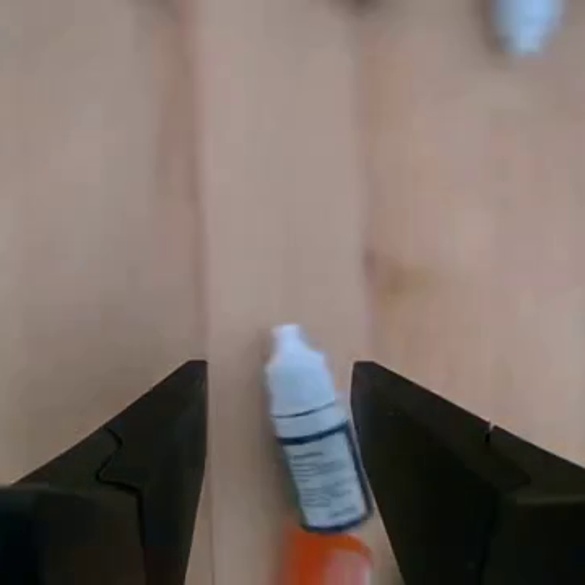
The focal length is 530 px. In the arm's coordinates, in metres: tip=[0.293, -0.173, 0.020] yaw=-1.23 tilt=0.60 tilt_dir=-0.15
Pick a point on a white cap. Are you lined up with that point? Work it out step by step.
White cap: pixel (298, 377)
Going straight down, the gripper lands at: (242, 388)
Gap right in the image ~ 0.009 m
Gap up in the image ~ 0.002 m
Image right, in the arm's axes = (cos(yaw), sin(yaw)) = (cos(-1.23), sin(-1.23)) = (0.334, -0.942)
Image up, in the arm's axes = (-sin(yaw), cos(yaw)) = (0.942, 0.334)
Move = gap right * image right + gap up * image up = 0.009 * (0.334, -0.942) + 0.002 * (0.942, 0.334) = (0.005, -0.008) m
New position = tip + move = (0.293, -0.173) + (0.005, -0.008) = (0.298, -0.181) m
Distance to move = sqrt(0.005**2 + (-0.008)**2) = 0.009 m
Lined up (within 0.02 m)? 0.009 < 0.02, so yes
